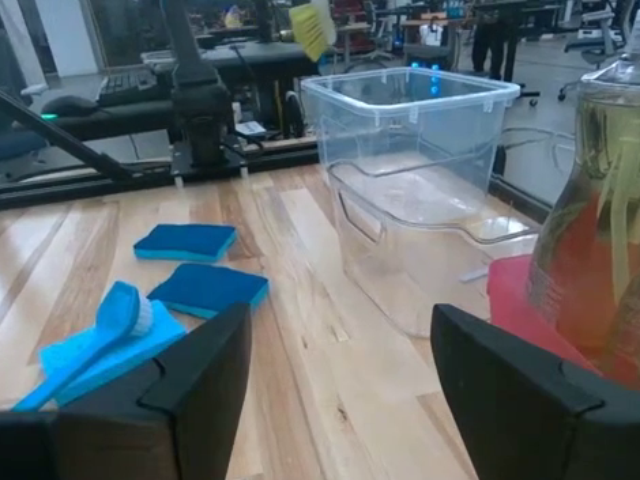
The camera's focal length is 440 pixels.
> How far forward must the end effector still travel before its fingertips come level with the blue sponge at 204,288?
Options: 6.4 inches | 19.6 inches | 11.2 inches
11.2 inches
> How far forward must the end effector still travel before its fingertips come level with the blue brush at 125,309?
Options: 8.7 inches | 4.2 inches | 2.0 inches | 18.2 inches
8.7 inches
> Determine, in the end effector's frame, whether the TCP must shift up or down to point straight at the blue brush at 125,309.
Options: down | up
down
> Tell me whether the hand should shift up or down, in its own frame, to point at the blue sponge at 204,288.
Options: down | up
down
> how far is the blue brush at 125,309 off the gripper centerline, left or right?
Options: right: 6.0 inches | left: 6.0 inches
left: 6.0 inches
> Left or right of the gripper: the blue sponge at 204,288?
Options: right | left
left
